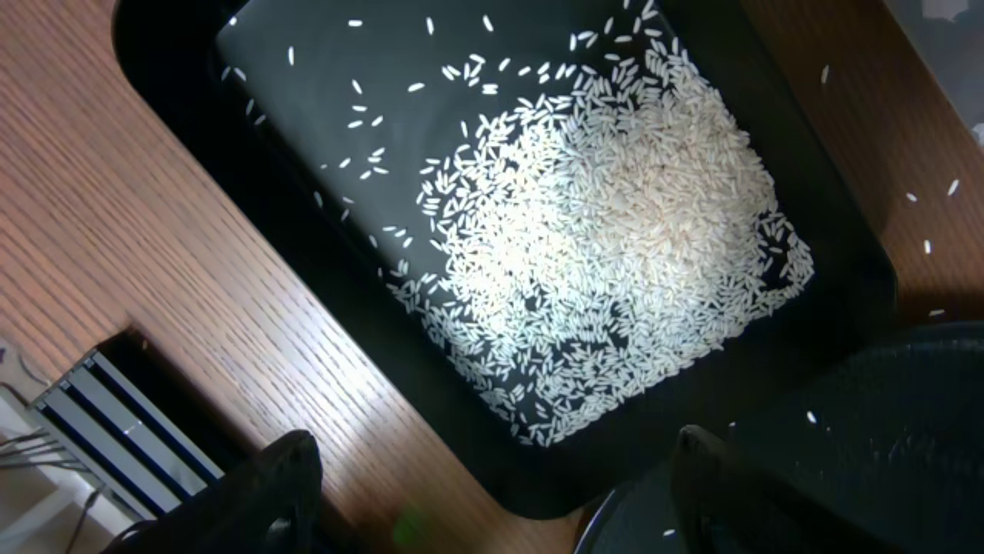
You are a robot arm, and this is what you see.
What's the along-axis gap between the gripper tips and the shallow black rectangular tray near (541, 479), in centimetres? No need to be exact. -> 11 centimetres
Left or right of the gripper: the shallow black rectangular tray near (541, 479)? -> right
